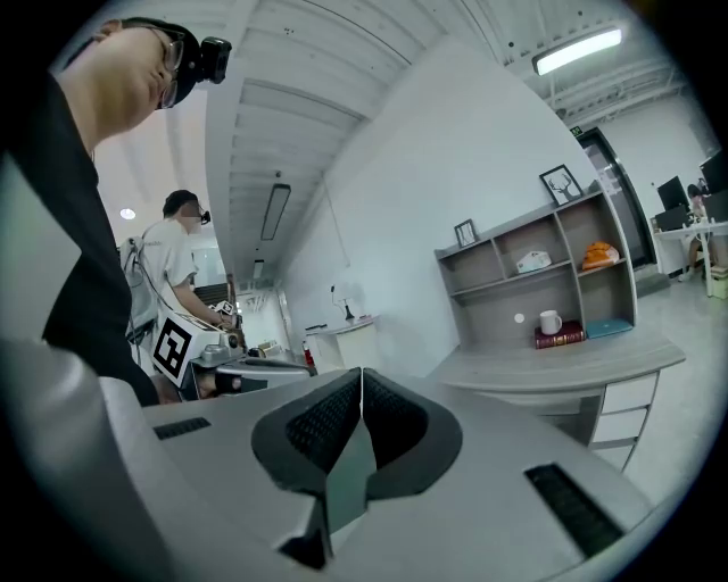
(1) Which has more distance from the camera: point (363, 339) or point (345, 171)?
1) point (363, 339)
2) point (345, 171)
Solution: 2
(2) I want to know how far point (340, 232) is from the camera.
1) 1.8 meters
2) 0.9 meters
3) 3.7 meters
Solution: 1
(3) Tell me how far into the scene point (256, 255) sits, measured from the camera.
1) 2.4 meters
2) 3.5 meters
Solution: 2
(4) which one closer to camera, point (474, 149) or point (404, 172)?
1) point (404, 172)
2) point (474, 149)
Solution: 2
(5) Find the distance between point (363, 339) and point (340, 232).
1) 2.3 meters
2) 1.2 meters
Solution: 2
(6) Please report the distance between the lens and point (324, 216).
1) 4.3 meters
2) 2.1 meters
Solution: 2
